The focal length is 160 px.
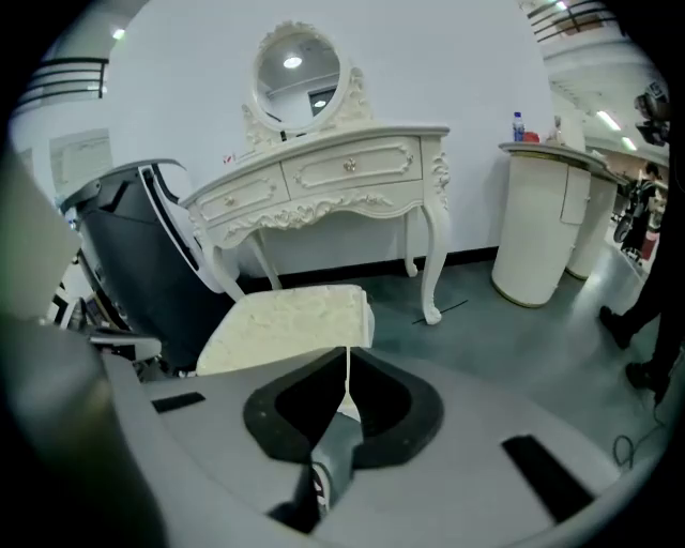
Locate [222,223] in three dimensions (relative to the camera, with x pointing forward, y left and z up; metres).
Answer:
(0.487, 0.446, 0.168)

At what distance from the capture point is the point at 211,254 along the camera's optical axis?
1.841 feet

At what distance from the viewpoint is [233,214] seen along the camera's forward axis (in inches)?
18.61

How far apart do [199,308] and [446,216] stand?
3.531 feet

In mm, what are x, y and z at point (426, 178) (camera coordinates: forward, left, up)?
(395, -228, 260)

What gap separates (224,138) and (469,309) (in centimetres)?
153.1

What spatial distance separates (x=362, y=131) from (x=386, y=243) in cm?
67.6

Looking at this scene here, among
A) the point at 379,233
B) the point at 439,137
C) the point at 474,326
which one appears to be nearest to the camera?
the point at 439,137

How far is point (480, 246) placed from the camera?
35.66 inches

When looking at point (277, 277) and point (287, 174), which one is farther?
point (277, 277)

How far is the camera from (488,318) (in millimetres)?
599

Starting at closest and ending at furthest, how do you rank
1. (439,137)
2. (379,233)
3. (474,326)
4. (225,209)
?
(439,137)
(225,209)
(474,326)
(379,233)

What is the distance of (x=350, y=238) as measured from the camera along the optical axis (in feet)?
3.078

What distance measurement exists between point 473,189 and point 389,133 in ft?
2.415

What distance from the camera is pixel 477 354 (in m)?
0.501

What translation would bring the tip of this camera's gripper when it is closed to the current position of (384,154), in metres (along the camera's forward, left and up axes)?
(0.256, -0.107, 0.352)

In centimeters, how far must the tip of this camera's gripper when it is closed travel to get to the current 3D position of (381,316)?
71.8

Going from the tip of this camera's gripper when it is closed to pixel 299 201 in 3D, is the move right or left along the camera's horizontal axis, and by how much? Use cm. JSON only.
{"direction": "left", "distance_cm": 13.6}

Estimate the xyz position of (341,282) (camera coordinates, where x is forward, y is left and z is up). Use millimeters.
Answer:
(1055, 27, -81)

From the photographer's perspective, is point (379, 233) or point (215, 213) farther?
point (379, 233)

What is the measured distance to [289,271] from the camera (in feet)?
3.545

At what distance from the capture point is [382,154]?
36.3 centimetres

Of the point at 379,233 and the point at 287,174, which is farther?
the point at 379,233

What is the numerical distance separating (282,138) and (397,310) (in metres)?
1.021

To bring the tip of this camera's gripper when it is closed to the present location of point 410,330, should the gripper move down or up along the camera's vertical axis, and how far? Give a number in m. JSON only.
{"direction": "down", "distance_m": 0.222}

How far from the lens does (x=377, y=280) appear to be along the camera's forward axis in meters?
0.980

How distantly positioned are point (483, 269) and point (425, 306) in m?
0.577
